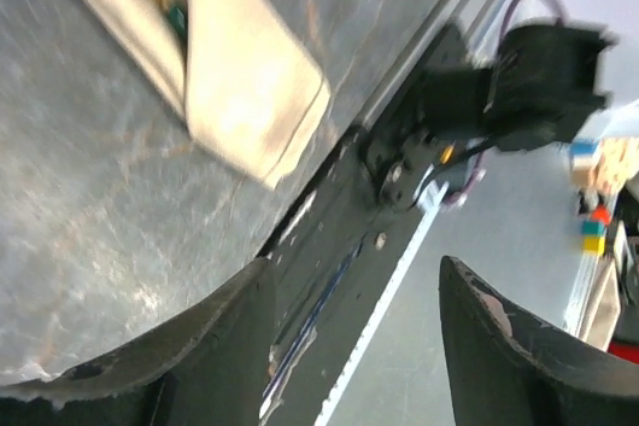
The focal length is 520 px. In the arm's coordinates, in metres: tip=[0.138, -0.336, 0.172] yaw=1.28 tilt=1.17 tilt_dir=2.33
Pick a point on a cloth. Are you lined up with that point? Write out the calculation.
Cloth: at (241, 80)
Where the gripper would land if lowered straight down: (103, 250)
Gap right in the picture ≈ 0.060 m
Gap up in the picture ≈ 0.092 m
Picture right, in the arm's axes = (cos(yaw), sin(yaw)) = (cos(1.28), sin(1.28)) = (0.287, 0.958)
Picture up, in the arm's axes = (-sin(yaw), cos(yaw)) = (-0.958, 0.287)
Move = gap right × picture right + gap up × picture up = 0.060 × (0.287, 0.958) + 0.092 × (-0.958, 0.287) = (-0.071, 0.084) m
Goal = tip + move = (0.138, -0.336) + (-0.071, 0.084) = (0.067, -0.252) m
Length of the move = √((-0.071)² + 0.084²) = 0.110 m
Lined up (within 0.02 m)? 0.110 ≥ 0.02, so no
